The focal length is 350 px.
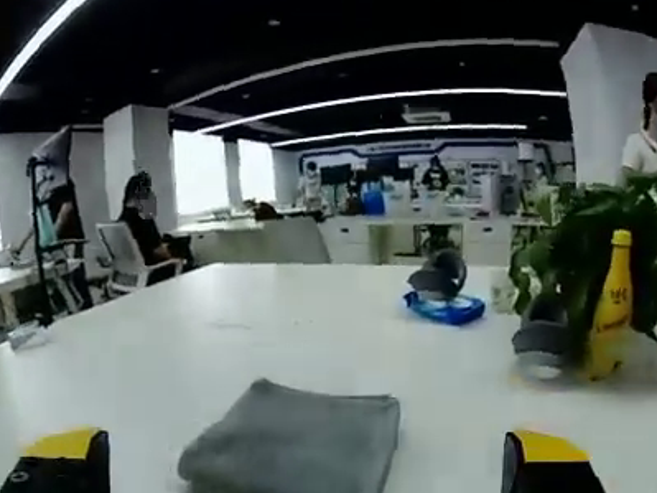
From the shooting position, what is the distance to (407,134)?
19.193ft

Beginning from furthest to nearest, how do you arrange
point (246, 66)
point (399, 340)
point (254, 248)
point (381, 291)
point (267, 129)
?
point (267, 129)
point (246, 66)
point (254, 248)
point (381, 291)
point (399, 340)

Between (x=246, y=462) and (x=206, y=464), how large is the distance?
3.7cm

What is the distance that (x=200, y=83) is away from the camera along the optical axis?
4.127 m

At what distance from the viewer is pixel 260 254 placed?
133.05 inches

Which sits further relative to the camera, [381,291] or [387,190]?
[387,190]

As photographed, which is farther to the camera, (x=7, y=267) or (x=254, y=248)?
(x=254, y=248)

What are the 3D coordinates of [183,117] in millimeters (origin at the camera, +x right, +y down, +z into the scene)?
(-2439, -2286, 5378)

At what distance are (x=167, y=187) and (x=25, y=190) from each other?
2169 mm

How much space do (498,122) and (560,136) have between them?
129.5 centimetres

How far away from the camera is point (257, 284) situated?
1.047 metres

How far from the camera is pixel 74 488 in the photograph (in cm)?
5.5

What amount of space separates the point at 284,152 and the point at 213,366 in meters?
6.044

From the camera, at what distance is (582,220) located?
413 mm

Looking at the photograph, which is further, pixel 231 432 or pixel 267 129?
pixel 267 129

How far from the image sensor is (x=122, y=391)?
420 mm

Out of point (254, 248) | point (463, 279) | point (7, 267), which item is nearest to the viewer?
point (463, 279)

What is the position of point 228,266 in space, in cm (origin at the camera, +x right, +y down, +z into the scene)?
(-40.2, 7.6, 135.6)

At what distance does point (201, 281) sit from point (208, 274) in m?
0.088

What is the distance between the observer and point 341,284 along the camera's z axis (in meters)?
0.993

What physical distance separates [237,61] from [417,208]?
274.1cm

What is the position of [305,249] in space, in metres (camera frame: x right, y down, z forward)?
(-0.116, 0.016, 1.772)

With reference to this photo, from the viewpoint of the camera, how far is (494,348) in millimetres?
520
